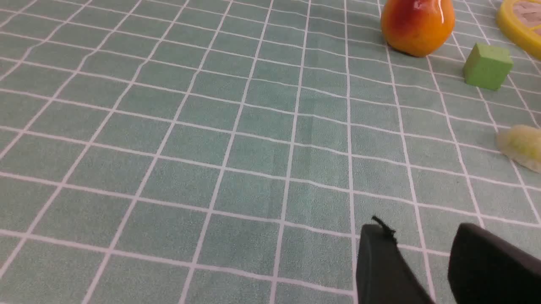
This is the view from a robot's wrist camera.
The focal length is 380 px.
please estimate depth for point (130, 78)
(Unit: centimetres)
33.0 cm
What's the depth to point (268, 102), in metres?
0.337 m
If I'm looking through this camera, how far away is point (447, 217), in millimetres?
274 mm
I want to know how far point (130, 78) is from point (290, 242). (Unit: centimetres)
20.3 cm
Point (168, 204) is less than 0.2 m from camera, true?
no
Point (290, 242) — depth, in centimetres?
23.7 cm
